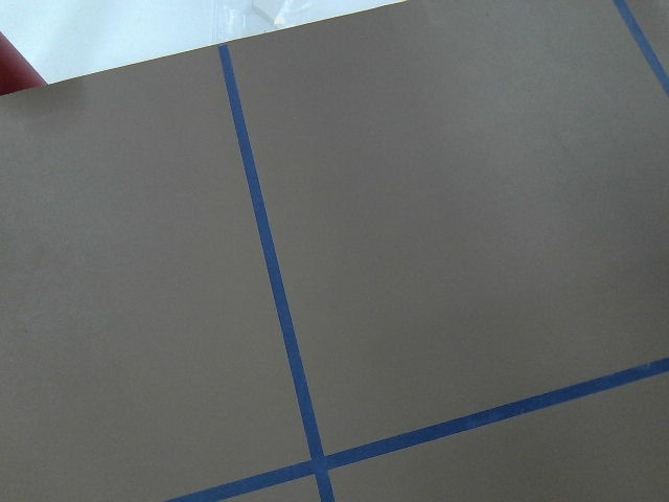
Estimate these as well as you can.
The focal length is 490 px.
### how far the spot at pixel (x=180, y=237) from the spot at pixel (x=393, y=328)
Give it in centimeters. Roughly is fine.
About 20 cm

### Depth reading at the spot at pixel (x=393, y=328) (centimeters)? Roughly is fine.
About 39 cm

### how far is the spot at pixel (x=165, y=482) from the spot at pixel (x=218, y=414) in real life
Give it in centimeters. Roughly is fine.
About 6 cm

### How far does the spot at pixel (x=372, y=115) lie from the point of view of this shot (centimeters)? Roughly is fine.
About 46 cm

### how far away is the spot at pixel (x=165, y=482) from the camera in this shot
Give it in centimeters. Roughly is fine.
About 36 cm

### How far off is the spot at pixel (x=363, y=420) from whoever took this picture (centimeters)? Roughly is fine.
About 37 cm

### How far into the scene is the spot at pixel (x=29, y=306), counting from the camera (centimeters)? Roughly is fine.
About 41 cm

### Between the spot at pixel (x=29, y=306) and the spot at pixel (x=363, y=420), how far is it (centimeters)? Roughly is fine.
About 29 cm

